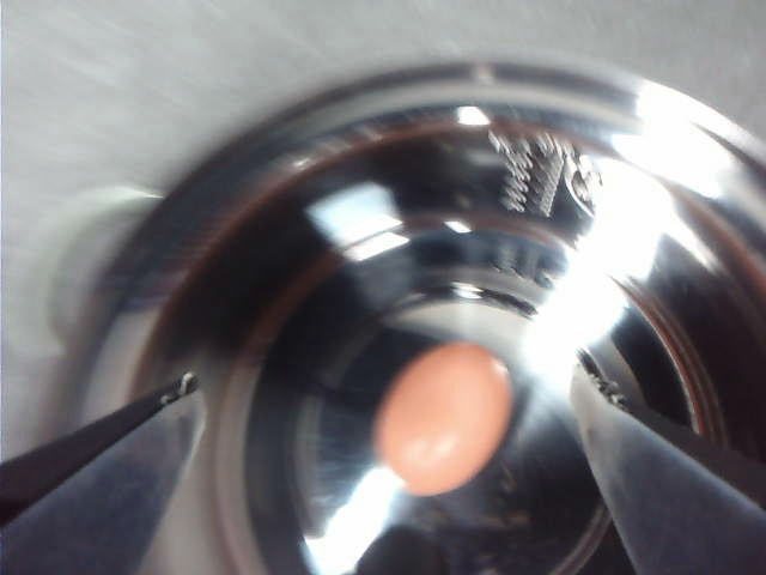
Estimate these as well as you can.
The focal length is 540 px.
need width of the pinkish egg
My estimate is 55 millimetres.
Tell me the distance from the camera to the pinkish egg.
That's 187 millimetres.
